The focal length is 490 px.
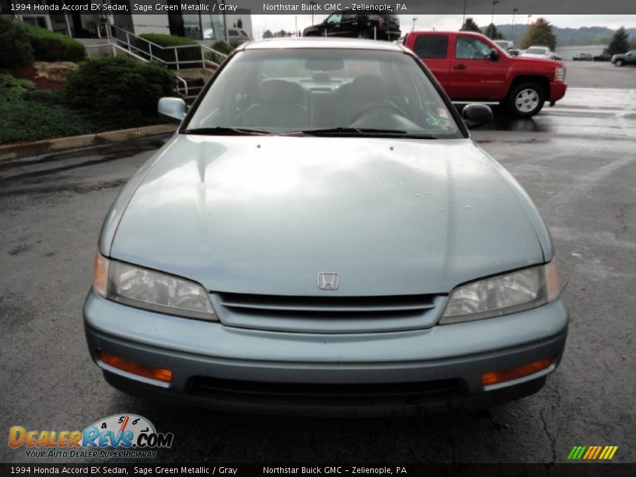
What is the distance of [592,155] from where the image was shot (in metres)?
7.12

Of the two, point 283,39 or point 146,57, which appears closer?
point 283,39

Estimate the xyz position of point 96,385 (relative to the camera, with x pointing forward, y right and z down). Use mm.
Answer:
(2225, -1003, 664)

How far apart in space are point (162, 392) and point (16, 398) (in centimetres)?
99

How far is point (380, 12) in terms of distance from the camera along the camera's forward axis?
2300 cm

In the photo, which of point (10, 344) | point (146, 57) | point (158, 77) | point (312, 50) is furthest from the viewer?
point (146, 57)

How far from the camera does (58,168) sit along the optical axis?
6438 mm

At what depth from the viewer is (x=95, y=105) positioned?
348 inches

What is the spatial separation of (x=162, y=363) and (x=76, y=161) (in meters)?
6.17

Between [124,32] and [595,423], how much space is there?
20798mm

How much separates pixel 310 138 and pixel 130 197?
3.33 feet

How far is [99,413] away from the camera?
205cm

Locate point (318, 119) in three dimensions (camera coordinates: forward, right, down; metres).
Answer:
(2.84, 0.01, -0.69)

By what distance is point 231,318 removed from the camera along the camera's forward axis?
1.56 m

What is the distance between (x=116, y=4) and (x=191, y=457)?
20927 millimetres

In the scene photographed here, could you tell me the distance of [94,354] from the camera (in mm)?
1685

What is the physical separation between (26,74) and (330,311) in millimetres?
11867

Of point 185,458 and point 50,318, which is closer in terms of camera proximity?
point 185,458

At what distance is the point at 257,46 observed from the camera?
3361mm

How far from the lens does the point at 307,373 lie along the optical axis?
1476 millimetres

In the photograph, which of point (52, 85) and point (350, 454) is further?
point (52, 85)

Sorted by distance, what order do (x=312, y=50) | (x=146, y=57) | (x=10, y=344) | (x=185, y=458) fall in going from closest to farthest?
(x=185, y=458) < (x=10, y=344) < (x=312, y=50) < (x=146, y=57)

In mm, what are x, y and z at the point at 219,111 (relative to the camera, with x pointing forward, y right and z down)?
(2924, -585, -755)
